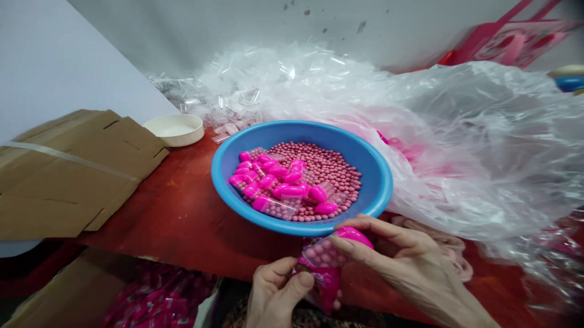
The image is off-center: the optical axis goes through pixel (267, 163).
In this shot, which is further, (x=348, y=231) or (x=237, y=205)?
(x=237, y=205)

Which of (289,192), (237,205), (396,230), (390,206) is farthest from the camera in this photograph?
(390,206)

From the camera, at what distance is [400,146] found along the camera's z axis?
381 mm

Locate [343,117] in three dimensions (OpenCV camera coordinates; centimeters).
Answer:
(18.0, -14.4, 34.0)

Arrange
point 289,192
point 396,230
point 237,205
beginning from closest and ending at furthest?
point 396,230, point 237,205, point 289,192

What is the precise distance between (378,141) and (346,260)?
0.278m

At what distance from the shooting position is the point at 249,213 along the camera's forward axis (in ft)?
0.686

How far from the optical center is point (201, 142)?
1.586 ft

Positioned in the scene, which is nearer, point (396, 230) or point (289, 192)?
point (396, 230)

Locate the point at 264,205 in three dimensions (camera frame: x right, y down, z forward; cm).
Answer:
(-0.5, 9.7, 24.3)

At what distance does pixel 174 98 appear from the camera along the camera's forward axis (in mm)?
585

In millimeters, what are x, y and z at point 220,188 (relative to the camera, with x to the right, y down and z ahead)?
(-77, 55, 235)

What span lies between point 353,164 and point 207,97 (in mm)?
603

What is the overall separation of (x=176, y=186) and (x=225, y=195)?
21.7 centimetres

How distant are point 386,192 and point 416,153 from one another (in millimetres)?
226

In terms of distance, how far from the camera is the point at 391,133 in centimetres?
38.8

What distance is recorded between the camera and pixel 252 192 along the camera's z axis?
263 mm

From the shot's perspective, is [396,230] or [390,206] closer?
[396,230]

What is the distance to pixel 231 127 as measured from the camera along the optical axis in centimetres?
50.7

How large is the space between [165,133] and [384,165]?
60.9cm

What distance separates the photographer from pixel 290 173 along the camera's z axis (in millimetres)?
291

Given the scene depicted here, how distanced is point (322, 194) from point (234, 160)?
212 millimetres

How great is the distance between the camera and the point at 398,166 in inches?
10.44
